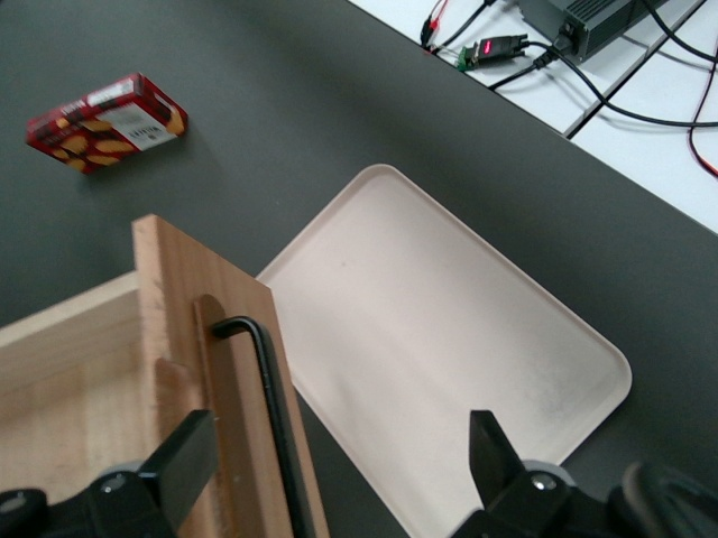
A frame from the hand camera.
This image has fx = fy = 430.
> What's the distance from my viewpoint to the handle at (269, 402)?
21.0 centimeters
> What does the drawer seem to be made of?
The drawer seems to be made of light-coloured wood.
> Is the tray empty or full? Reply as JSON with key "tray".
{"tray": "empty"}
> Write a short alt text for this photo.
A robot gripper's view of a dark tabletop with a drawer, a pale tray and a small red box.
